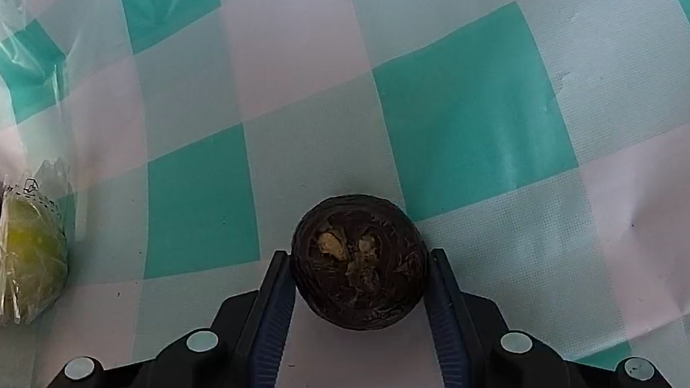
Set the gripper width for the dark round fruit: how wide is it? Use inches. Number only. 1.5
